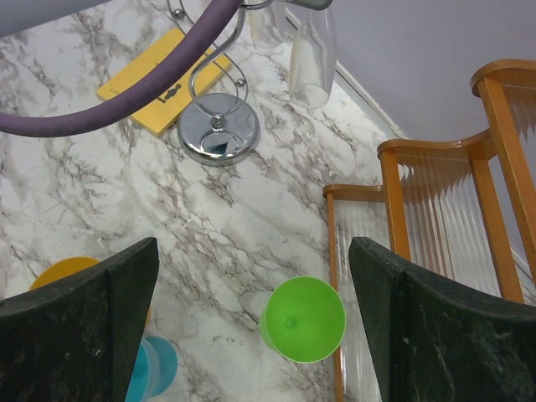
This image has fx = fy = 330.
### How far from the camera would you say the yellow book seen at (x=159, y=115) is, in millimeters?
588

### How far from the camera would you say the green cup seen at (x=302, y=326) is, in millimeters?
398

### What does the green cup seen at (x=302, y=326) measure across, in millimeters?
82

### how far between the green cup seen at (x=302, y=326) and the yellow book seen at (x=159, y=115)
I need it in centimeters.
43.1

